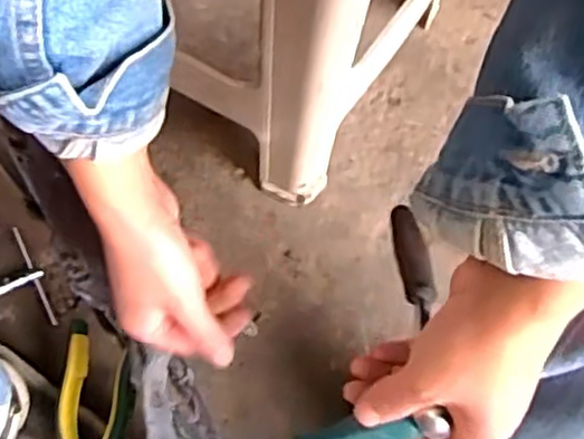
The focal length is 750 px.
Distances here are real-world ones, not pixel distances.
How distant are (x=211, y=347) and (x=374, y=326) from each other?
0.994ft

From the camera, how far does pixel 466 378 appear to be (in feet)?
1.141

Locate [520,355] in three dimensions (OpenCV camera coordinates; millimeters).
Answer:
(100, 60, 348)

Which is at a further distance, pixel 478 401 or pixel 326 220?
pixel 326 220

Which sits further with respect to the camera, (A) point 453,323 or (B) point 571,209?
(A) point 453,323

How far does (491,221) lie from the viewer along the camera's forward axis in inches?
12.40

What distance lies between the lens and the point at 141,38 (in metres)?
0.366

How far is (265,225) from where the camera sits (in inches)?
30.48

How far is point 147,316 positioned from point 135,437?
206mm

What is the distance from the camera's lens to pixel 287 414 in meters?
0.687

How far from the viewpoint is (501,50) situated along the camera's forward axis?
0.325 m

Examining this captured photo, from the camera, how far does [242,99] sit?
72.0cm

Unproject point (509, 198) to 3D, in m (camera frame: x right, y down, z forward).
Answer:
(0.083, -0.008, 0.301)

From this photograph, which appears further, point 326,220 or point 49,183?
point 326,220

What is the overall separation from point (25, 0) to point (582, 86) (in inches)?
8.88

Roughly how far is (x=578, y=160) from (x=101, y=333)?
1.650 feet

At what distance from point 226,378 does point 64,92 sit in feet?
1.355

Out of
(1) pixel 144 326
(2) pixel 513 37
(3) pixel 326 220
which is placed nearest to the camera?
(2) pixel 513 37

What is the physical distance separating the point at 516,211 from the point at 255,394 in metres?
0.432

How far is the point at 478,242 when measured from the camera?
1.065ft

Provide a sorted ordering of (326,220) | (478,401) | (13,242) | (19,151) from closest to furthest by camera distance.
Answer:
1. (478,401)
2. (19,151)
3. (13,242)
4. (326,220)

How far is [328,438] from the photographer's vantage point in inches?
16.81

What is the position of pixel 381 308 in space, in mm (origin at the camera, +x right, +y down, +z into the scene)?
(85, 87, 748)
